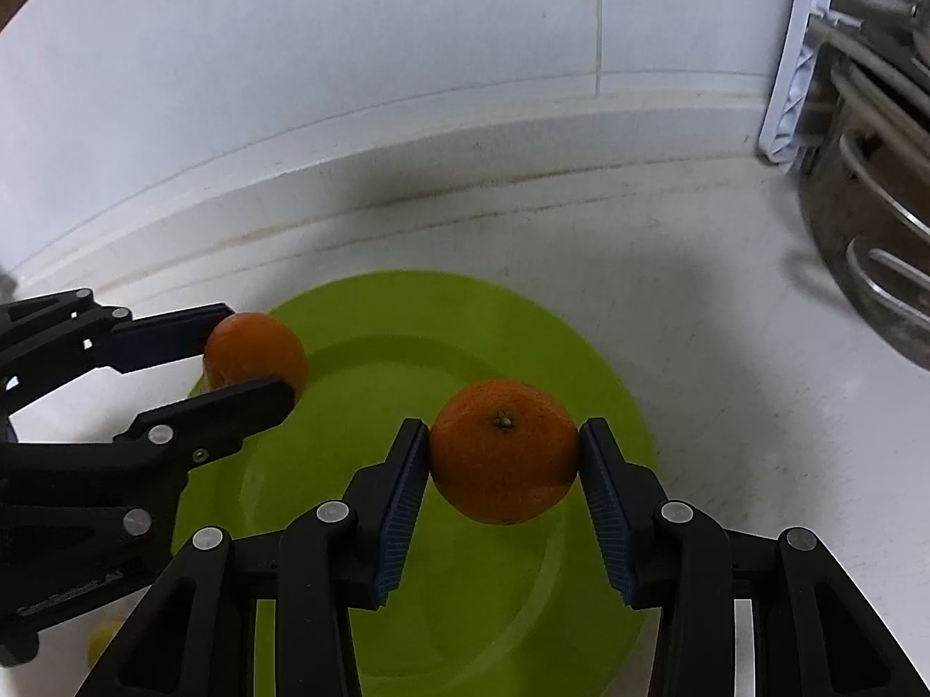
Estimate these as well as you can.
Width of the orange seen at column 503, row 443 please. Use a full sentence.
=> Side to side, the width of the orange seen at column 503, row 443 is about 0.039m.
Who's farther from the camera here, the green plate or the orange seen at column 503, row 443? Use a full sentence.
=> From the camera's viewpoint, the farther of the green plate and the orange seen at column 503, row 443 is the green plate.
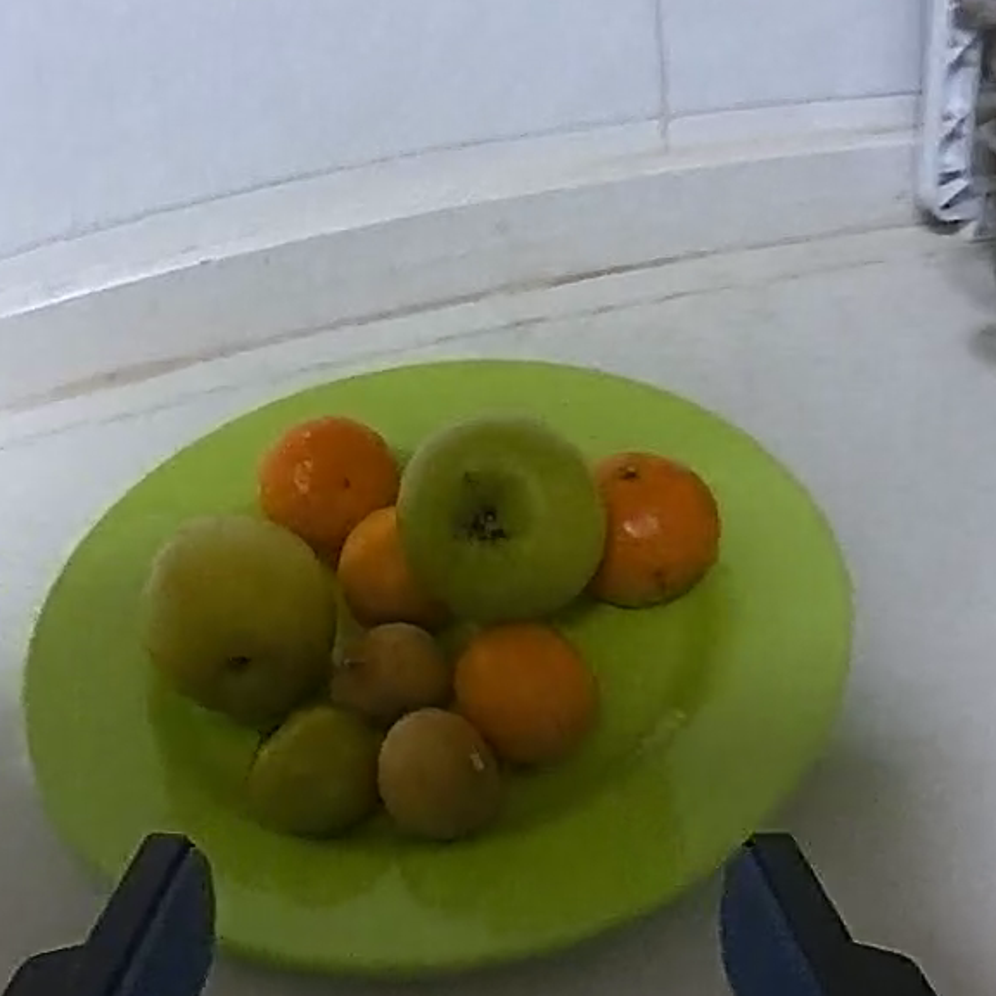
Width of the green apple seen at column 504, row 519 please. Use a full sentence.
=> Side to side, the width of the green apple seen at column 504, row 519 is about 0.047m.
